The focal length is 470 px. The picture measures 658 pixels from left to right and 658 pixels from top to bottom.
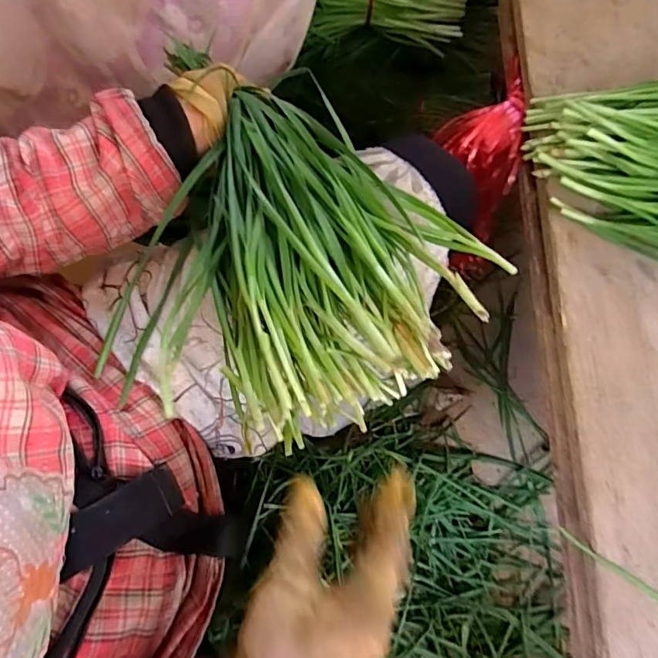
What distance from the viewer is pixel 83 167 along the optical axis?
308 millimetres

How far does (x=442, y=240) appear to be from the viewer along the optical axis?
0.338 meters

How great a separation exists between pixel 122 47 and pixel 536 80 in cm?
45.7

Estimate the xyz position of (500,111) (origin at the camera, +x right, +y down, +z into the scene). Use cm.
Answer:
(15.1, -19.8, 43.8)

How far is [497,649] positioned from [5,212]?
0.760 m

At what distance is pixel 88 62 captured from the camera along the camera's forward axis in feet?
1.779

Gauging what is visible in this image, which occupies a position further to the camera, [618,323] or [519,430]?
[519,430]

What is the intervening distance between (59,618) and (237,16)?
0.586 m

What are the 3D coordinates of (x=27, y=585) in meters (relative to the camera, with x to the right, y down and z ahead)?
(-0.145, 0.123, 0.210)

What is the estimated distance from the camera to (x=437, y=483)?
0.686m

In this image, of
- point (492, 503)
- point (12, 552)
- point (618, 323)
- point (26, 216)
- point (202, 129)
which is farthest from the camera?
point (492, 503)

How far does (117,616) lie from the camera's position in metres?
0.277

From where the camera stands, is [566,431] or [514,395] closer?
[566,431]

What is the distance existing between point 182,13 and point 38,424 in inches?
19.42

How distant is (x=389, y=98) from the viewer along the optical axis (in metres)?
0.738

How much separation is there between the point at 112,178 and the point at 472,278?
612mm

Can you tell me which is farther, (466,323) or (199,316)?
(466,323)

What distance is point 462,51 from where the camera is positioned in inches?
27.42

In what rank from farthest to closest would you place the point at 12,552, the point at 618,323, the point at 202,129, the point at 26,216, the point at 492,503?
the point at 492,503 > the point at 618,323 > the point at 202,129 > the point at 26,216 > the point at 12,552

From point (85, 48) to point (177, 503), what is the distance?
1.819ft

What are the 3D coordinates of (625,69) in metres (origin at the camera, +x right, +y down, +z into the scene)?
(0.262, -0.235, 0.451)

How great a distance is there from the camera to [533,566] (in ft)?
2.299

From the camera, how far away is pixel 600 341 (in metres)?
0.374
